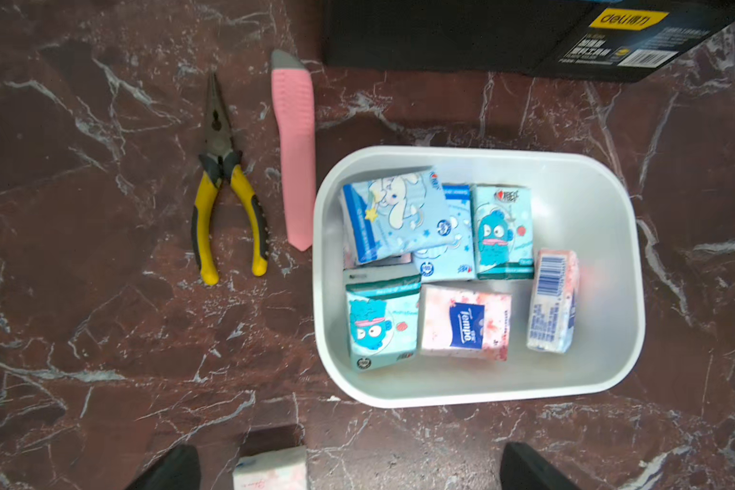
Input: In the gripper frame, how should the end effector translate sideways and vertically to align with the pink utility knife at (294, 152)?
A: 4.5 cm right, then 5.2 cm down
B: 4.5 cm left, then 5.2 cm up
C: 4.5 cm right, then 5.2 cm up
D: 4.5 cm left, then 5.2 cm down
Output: B
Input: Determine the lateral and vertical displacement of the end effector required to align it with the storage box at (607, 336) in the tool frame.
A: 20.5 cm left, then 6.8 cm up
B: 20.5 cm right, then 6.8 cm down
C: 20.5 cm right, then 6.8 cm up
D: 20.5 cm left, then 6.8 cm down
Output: B
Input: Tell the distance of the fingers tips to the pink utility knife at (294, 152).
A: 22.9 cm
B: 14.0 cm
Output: A
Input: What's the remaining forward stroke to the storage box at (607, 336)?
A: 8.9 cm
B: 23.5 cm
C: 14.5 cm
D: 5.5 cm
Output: C
